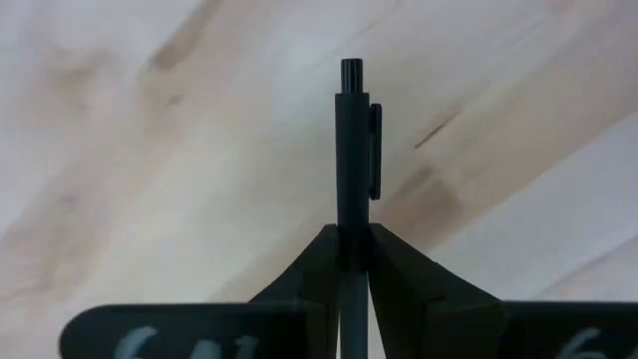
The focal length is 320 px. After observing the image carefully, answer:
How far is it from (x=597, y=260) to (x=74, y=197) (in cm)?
22.8

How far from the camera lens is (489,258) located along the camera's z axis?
0.135 metres

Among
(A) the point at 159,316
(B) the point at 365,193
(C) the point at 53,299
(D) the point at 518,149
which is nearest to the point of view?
(A) the point at 159,316

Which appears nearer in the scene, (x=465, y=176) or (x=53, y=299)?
(x=465, y=176)

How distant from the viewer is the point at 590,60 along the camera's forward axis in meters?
0.112

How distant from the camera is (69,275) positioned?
0.158m

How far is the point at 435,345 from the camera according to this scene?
56 mm

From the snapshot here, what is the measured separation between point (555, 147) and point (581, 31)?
0.131 ft

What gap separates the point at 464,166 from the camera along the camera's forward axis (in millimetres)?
126

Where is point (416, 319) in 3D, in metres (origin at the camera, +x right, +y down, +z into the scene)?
(0.019, 0.027, 0.064)

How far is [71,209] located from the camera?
0.147 meters

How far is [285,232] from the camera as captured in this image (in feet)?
0.462

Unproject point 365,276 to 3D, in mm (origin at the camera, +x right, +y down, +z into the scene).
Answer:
(14, 30, 104)

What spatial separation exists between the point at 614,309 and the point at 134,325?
5.3 centimetres

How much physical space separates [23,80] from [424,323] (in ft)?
0.571

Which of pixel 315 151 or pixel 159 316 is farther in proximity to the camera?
pixel 315 151

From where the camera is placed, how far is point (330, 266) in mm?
75

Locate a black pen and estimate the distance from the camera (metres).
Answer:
(351, 150), 0.093 metres

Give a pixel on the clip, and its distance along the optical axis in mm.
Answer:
(376, 153), 99 mm
